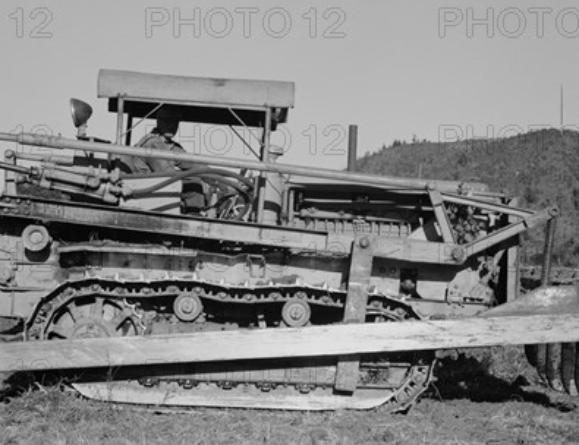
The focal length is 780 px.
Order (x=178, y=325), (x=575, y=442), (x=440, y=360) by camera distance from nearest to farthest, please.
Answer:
(x=575, y=442), (x=178, y=325), (x=440, y=360)

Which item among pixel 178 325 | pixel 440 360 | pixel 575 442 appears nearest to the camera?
pixel 575 442

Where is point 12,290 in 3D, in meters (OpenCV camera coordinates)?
(-2.62, 0.65, 7.37)

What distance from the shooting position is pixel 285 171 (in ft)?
23.3

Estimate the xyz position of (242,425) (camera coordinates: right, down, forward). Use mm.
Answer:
(-384, 1660, 6364)

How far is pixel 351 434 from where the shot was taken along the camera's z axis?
20.2 ft

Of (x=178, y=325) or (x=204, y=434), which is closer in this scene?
(x=204, y=434)

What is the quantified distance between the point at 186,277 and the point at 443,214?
2506 millimetres

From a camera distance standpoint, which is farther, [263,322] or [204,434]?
[263,322]

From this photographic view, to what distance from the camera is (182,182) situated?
25.6ft

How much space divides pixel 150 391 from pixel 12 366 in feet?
3.95

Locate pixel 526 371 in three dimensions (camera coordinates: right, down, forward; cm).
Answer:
(283, 178, 930)

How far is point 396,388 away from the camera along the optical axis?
705 centimetres

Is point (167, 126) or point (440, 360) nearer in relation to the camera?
point (167, 126)

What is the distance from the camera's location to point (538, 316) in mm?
6933

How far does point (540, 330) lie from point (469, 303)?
0.98 m

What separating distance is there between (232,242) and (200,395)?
1448 millimetres

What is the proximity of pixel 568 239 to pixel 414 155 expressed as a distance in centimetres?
2650

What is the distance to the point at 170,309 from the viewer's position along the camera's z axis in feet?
23.8

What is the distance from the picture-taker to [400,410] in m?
6.94

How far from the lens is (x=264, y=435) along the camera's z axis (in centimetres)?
604

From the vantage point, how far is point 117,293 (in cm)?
704

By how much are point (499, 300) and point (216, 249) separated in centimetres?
292
